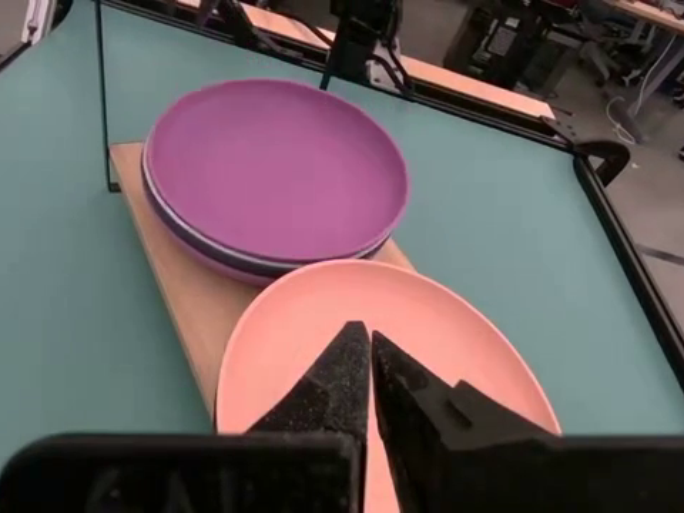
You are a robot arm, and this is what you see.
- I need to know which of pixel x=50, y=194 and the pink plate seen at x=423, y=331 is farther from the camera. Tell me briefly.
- Pixel x=50, y=194, by depth.
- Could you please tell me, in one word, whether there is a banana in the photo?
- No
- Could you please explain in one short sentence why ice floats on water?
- Ice floats because it is less dense than liquid water.
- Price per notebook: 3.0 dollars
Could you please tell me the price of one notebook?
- 3.0 dollars
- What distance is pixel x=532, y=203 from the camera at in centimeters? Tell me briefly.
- 58.1 cm from the camera.
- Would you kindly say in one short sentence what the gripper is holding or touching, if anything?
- The gripper's jaws are over the nearest round item, but it isn't clear whether they are touching it.
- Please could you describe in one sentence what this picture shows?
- A robot gripper is above a teal work surface with a stack of round plates, purple on top, and a salmon-pink plate in front of it, resting on a wooden board.
